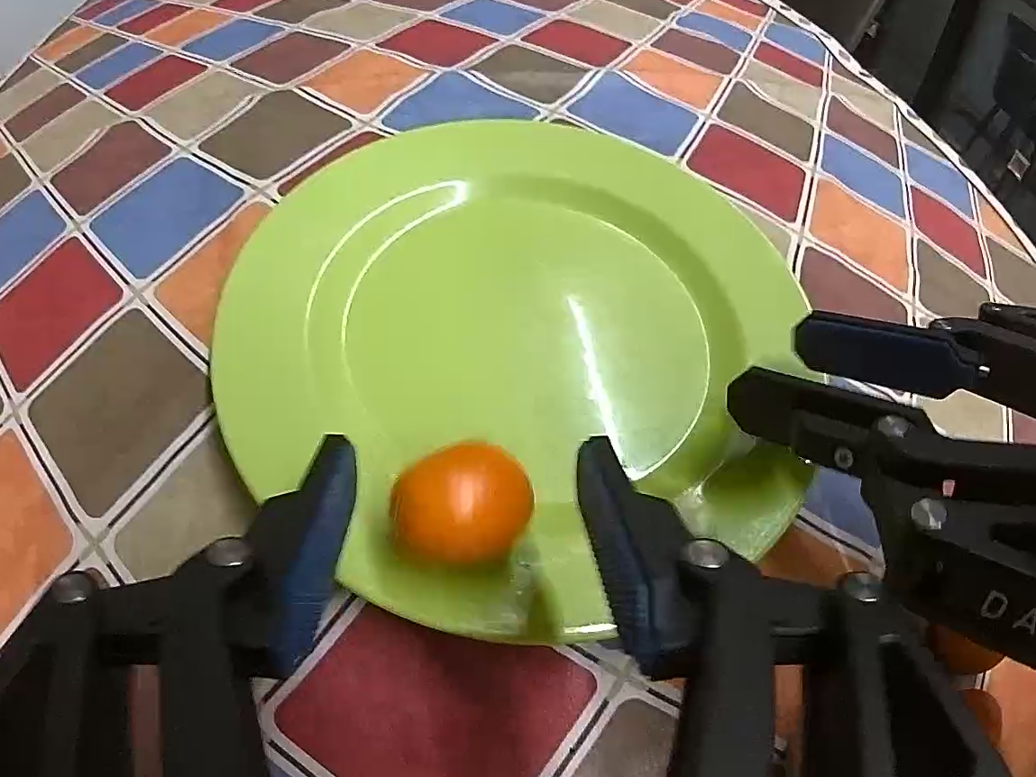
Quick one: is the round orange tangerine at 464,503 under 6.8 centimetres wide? yes
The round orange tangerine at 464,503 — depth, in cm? 12.2 centimetres
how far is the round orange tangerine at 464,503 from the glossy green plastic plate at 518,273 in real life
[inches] 4.4 inches
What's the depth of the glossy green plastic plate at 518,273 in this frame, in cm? 21.6 centimetres
